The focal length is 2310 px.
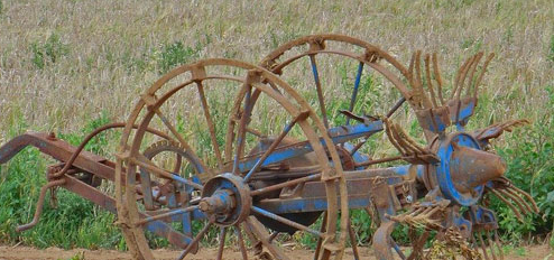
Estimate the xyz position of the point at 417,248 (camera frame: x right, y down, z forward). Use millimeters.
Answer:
(649, 546, 10647)

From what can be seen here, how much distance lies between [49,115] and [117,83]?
2104 millimetres

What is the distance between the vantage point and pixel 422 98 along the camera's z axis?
34.8 feet

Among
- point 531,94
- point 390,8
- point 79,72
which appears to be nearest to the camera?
point 531,94

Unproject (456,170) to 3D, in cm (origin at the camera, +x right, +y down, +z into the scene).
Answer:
(82, 19, 1046)

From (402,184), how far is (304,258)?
3603 mm

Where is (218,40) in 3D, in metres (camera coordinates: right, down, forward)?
(-0.63, -0.96, 24.86)

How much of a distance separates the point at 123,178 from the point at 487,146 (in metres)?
1.91

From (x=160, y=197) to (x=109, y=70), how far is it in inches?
408

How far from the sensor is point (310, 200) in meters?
10.8

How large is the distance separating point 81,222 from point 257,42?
29.3 ft

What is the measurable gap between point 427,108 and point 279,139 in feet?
2.44

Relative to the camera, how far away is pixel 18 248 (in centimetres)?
1522

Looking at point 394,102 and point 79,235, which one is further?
point 394,102

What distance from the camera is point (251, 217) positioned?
11375 millimetres

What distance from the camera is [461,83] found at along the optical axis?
11.0m

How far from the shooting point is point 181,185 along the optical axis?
11846 mm

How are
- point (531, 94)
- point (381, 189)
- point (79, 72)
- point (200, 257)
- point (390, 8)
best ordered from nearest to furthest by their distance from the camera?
point (381, 189)
point (200, 257)
point (531, 94)
point (79, 72)
point (390, 8)

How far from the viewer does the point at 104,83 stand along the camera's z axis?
68.7 ft

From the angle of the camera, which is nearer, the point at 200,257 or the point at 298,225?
the point at 298,225

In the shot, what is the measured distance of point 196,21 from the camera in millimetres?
27639

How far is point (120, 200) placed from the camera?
11484 millimetres

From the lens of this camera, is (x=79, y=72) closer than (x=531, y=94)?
No
